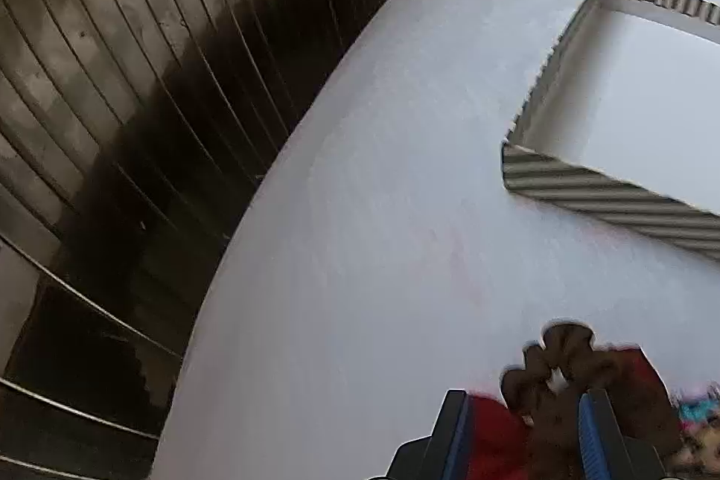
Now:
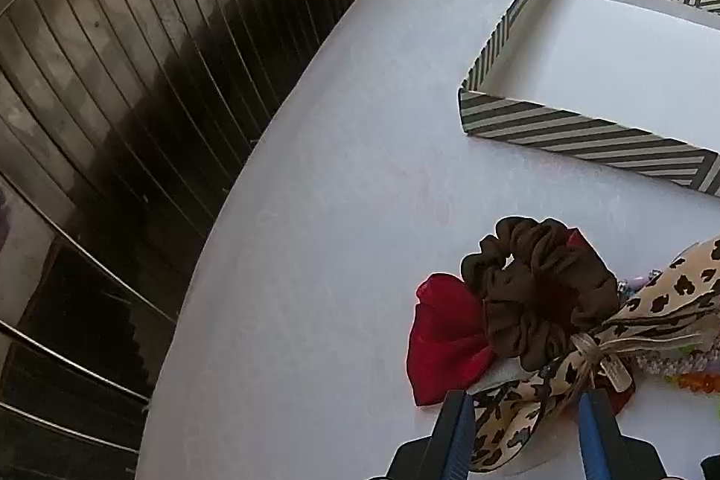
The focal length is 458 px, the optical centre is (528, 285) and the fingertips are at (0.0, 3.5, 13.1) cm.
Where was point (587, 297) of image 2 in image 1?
[644, 435]
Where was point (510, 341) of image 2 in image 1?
out of view
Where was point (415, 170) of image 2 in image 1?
[445, 232]
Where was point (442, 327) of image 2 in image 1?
[476, 444]
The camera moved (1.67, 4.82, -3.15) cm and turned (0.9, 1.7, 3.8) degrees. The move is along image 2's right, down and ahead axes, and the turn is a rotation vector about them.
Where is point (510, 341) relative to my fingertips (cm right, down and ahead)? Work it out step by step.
In image 1: out of view, so can't triangulate
Depth: about 18.3 cm
Right of the camera = (x - centre x) * depth / focal length = (510 - 528) * 18.3 / 458 = -0.7 cm
Down from the camera = (y - centre y) * depth / focal length = (341 - 285) * 18.3 / 458 = 2.2 cm
From the fingertips = (right, down, depth) - fingertips = (-0.7, 2.2, 18.3) - (0.0, 3.5, 13.1) = (-0.7, -1.3, 5.2) cm
Between the fingers? no
